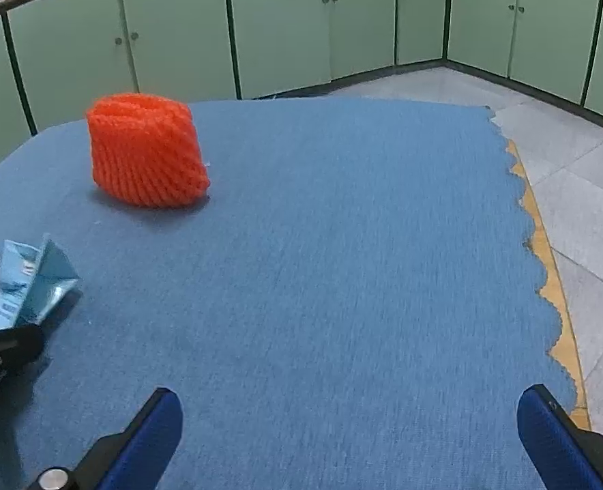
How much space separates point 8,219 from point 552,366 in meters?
0.40

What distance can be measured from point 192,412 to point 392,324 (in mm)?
93

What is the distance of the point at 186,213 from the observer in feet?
0.87

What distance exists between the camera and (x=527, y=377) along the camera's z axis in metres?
0.14

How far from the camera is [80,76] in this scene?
4.304ft

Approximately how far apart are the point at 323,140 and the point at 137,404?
24.2 cm

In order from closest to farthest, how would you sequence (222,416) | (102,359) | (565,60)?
(222,416) < (102,359) < (565,60)

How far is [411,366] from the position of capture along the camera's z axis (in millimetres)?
159

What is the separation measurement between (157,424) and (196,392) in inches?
2.68

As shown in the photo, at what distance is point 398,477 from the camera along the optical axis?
0.404 feet

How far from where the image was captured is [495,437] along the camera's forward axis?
12.8 centimetres

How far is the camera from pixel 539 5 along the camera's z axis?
5.271ft

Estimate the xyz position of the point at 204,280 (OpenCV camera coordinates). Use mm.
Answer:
(-50, 18, 213)

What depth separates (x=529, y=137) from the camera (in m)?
1.48

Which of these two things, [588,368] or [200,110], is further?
[588,368]

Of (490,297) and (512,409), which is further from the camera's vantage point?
(490,297)

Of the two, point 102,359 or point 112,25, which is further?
point 112,25

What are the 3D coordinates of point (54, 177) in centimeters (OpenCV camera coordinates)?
(-23.5, -6.5, 34.3)

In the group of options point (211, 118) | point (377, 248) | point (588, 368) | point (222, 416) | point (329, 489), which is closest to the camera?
point (329, 489)

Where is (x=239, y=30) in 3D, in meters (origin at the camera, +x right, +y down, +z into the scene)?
(-0.276, -0.892, 1.574)

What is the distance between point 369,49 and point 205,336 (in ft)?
6.91

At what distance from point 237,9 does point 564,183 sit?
141.4 cm

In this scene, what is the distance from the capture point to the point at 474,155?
0.944 ft
